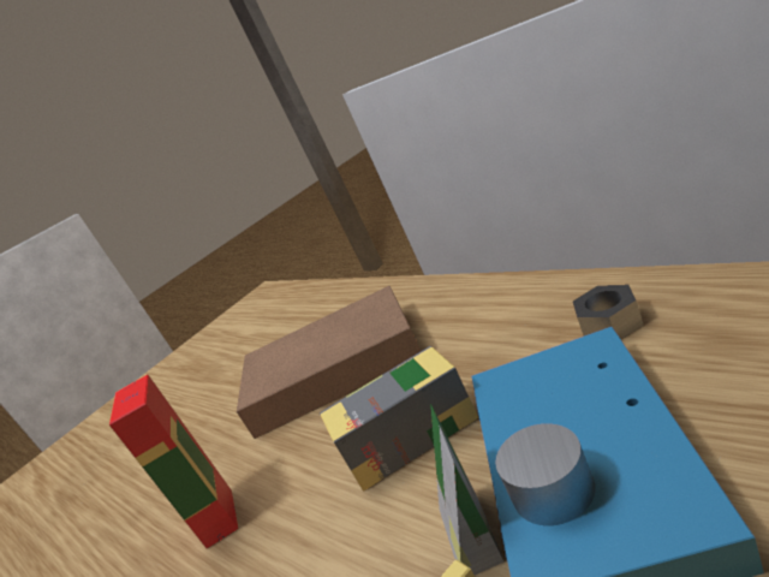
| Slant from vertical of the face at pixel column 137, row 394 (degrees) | 90 deg |
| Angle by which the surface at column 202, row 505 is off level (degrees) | 90 deg |
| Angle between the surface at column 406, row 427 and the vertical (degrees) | 0 deg |
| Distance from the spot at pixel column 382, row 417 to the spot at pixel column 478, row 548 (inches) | 4.0 inches |
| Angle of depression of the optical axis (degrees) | 22 deg |
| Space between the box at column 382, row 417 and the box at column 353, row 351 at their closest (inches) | 2.5 inches |
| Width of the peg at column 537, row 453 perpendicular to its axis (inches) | 1.5 inches |
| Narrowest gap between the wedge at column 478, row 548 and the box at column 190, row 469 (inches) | 5.6 inches |
